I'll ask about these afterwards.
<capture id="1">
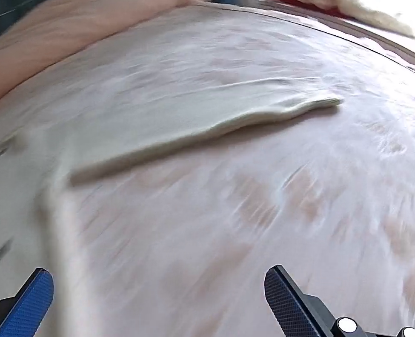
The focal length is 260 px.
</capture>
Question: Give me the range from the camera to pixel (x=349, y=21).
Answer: 115.6 cm

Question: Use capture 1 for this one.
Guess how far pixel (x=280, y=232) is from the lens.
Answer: 20.7 cm

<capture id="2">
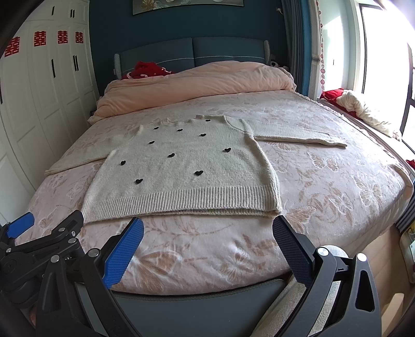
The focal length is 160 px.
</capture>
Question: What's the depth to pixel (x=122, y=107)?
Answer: 91.4 cm

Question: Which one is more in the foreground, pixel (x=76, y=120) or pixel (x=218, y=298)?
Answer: pixel (x=218, y=298)

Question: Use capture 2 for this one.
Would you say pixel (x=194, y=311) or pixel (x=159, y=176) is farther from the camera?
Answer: pixel (x=159, y=176)

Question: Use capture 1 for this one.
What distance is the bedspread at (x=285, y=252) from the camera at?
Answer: 19.3 cm

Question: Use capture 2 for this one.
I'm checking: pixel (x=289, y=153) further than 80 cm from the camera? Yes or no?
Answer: no

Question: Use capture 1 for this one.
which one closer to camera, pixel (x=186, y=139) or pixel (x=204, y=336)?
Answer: pixel (x=204, y=336)

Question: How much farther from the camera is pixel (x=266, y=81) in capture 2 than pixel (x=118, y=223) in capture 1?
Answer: 94.2 cm

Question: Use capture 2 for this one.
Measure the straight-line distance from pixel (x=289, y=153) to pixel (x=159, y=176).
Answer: 37.7 cm

